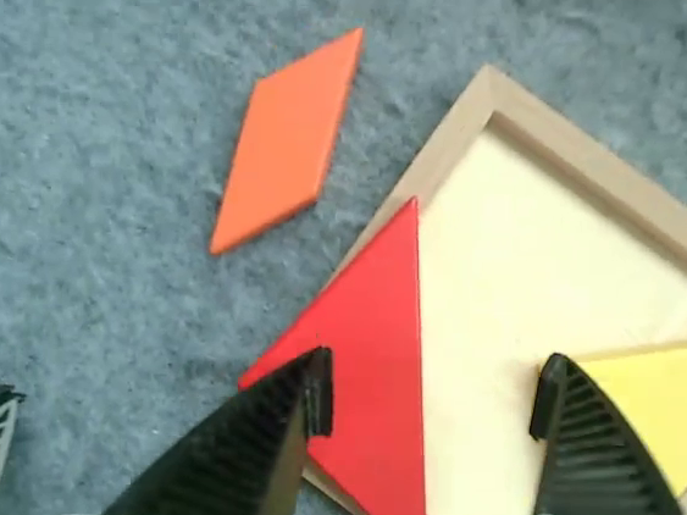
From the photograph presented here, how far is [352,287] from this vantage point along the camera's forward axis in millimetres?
140

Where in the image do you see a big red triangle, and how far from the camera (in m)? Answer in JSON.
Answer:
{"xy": [374, 345], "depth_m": 0.139}

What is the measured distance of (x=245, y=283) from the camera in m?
0.163

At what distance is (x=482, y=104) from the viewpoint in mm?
151

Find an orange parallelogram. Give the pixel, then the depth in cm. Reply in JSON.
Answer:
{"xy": [288, 138], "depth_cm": 15.4}

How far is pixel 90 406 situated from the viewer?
0.535 ft

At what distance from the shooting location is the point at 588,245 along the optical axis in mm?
154

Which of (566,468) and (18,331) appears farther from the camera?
(18,331)

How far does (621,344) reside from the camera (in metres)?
0.152

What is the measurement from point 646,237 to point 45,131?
0.581 ft

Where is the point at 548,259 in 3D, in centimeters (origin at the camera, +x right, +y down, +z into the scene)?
(5.8, 0.1, 15.4)

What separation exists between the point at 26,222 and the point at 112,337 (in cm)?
4.3

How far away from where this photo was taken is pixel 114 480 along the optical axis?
0.526 ft

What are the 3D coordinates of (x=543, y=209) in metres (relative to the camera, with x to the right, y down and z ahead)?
(0.057, -0.014, 0.155)

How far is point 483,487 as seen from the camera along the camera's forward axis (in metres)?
0.153

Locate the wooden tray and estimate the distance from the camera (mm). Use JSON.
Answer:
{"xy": [514, 104], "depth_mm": 151}

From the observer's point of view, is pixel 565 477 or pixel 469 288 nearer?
pixel 565 477

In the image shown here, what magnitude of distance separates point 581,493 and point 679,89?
12.9 centimetres

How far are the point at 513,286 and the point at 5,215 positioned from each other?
15.0cm

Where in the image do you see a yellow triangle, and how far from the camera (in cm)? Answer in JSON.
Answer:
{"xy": [666, 406], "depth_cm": 14.4}
